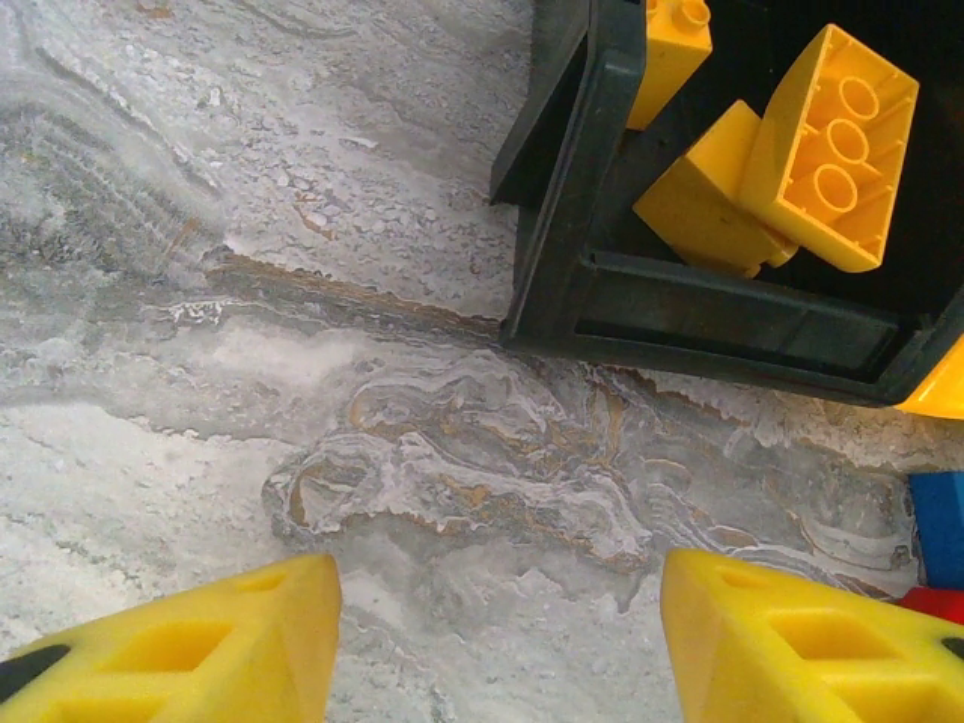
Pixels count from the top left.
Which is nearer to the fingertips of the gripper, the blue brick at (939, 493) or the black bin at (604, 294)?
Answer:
black bin
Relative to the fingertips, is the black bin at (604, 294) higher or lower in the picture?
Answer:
higher
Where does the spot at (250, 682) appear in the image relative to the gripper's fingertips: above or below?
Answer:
below
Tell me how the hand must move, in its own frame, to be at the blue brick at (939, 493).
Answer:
right: 5.8 inches / down: 2.0 inches / forward: 3.5 inches
